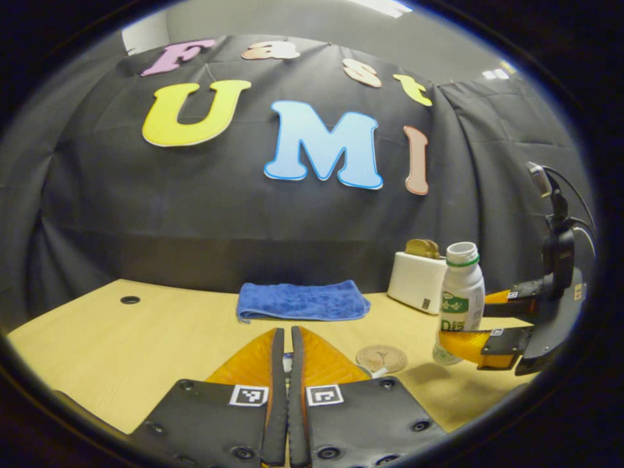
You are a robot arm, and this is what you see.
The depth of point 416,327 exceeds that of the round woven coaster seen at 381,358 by 0.123 m.
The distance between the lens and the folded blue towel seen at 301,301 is 0.522 m.
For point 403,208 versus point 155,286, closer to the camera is point 155,286.
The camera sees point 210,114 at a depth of 0.498 m.
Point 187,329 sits 0.332 m from the camera.
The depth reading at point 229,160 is 0.546 m.
